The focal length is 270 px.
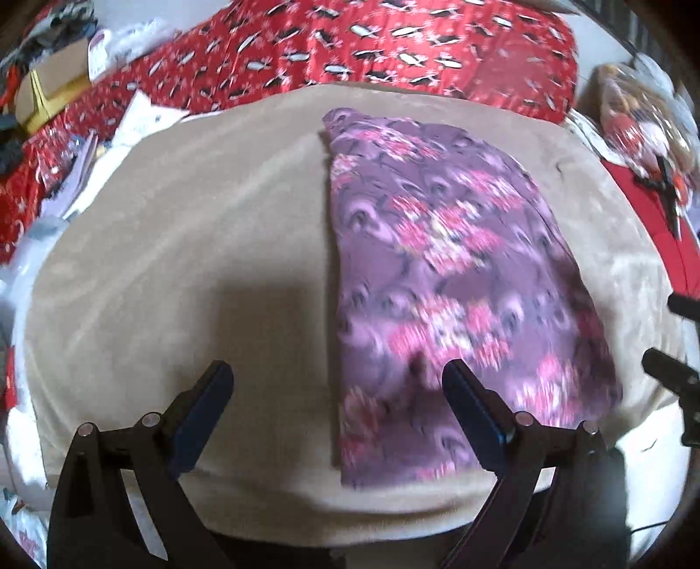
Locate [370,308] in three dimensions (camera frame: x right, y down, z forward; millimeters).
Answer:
(17, 11, 143)

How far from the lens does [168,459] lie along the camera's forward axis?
0.053m

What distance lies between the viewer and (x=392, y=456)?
0.119 m

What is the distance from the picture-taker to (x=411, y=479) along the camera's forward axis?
4.47 inches

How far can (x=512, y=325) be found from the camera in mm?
141

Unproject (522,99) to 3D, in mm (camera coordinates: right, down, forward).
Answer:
(416, -425, 386)

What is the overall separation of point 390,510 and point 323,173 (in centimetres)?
26.8

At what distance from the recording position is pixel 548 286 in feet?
0.496

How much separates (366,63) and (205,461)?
2.034ft

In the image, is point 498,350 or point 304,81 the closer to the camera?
point 498,350

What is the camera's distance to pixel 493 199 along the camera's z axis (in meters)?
0.185

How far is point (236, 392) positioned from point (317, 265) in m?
0.103

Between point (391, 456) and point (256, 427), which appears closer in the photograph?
point (391, 456)

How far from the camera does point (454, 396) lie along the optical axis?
3.75 inches

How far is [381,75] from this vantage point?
40.9 centimetres

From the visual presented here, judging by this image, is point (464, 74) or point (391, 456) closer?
point (391, 456)

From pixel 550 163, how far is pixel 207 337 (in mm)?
476
